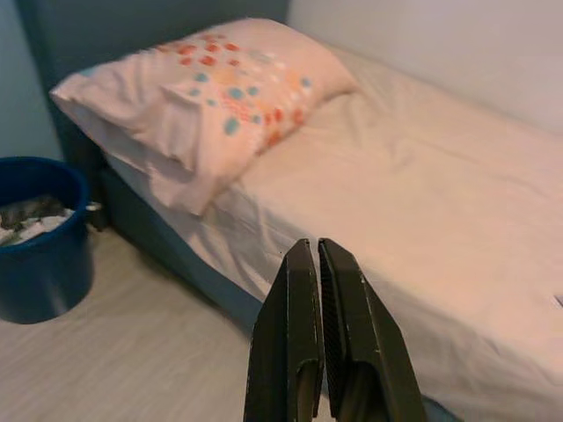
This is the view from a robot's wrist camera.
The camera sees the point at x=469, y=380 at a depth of 488 mm.
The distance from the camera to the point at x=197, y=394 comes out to 809 mm.
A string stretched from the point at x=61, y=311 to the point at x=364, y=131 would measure 891 mm.
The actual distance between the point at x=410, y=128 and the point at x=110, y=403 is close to 963 mm.
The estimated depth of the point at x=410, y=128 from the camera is 918 mm.
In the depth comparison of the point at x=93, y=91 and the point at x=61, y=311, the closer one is the point at x=93, y=91.
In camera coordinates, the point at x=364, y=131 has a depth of 872 mm.
